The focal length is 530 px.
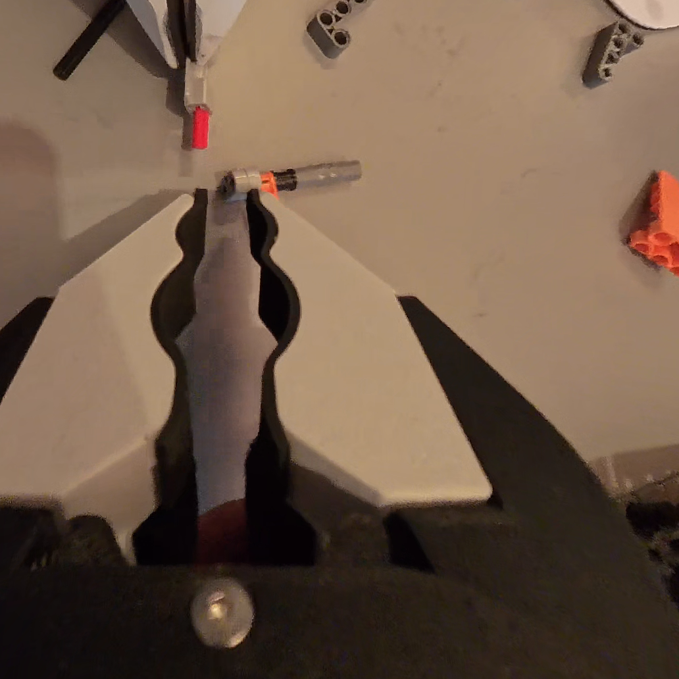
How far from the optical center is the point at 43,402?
7.0 centimetres

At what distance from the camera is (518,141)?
213mm

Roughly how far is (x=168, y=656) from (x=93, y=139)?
13.7 cm

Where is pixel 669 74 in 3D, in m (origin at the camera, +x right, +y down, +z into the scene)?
(0.140, -0.118, 0.251)

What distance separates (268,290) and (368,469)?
4.6 centimetres

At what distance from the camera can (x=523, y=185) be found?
0.214 meters

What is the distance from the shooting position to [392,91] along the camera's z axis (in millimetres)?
187

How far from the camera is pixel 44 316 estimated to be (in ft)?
0.267

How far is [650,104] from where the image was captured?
0.245 meters

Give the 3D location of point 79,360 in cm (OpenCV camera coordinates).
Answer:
(-4.0, 0.3, 7.7)

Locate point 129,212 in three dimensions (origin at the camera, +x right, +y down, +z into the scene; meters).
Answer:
(-0.063, -0.038, 0.145)

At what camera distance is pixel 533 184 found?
216 millimetres

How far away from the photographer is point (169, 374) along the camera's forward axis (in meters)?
0.078

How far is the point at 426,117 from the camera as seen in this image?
193 millimetres
